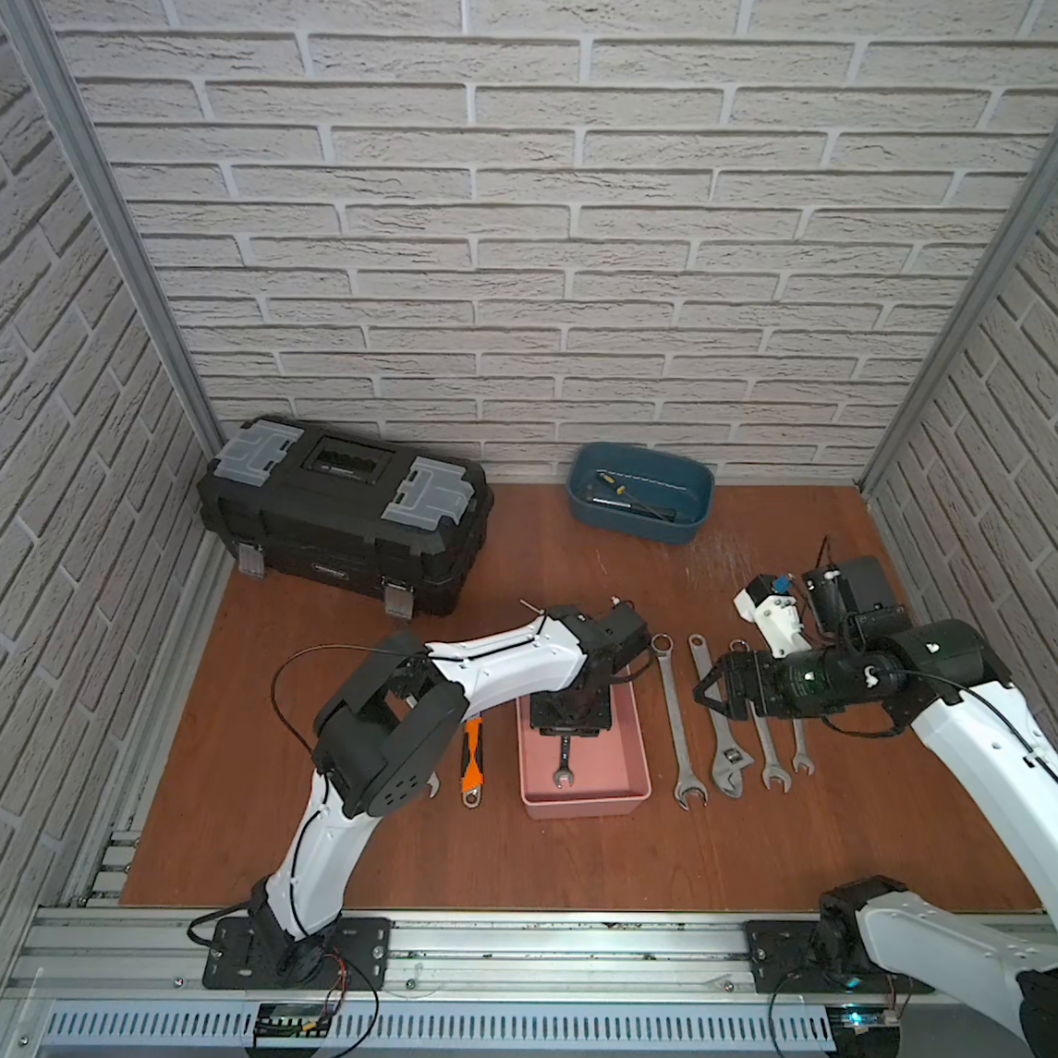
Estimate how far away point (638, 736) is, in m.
0.838
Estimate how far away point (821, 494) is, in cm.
123.2
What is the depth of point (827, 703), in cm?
62.3
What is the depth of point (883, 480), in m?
1.228
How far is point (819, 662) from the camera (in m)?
0.631
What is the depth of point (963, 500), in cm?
101.5
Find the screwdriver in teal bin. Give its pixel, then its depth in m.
(607, 491), 1.208 m
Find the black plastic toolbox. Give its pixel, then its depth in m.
(434, 514), 0.938 m
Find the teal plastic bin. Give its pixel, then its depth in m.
(650, 492), 1.214 m
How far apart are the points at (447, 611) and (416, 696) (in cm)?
48.1
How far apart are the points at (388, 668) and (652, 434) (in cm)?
79.2
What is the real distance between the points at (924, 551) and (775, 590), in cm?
58.8
